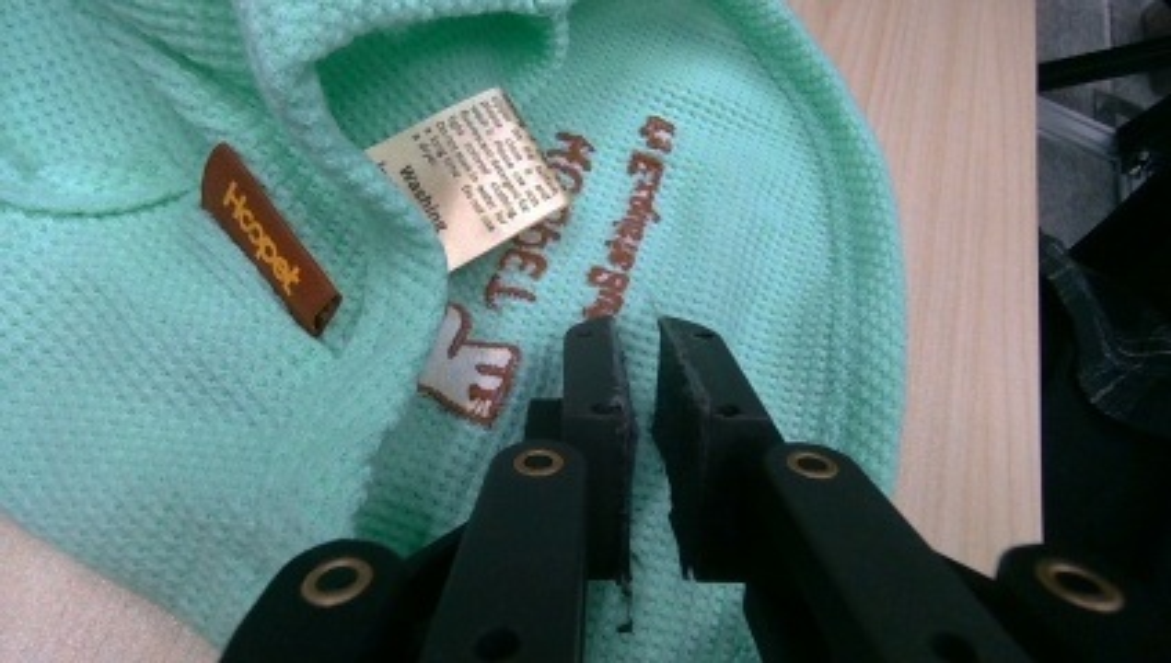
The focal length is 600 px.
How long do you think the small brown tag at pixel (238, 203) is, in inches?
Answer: 1.2 inches
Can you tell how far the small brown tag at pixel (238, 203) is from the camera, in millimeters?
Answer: 89 millimeters
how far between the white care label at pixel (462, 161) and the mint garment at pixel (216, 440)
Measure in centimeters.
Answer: 5.5 centimeters
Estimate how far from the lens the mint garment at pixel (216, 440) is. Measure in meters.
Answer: 0.085 meters
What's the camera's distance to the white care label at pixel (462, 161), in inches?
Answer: 3.8 inches
